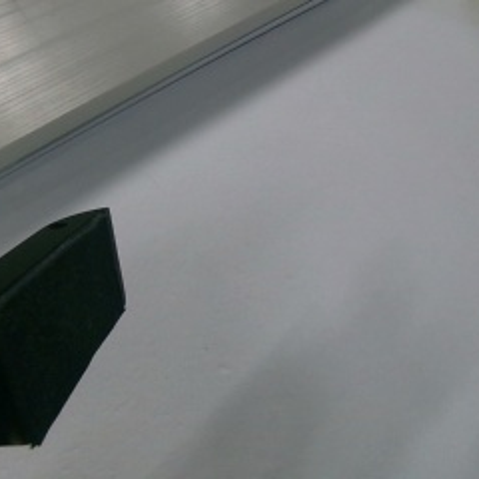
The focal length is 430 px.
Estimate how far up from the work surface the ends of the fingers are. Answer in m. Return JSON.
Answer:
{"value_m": 0.06}
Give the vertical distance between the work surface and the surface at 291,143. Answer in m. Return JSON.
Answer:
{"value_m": 0.00}
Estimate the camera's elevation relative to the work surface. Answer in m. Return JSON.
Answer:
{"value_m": 0.15}
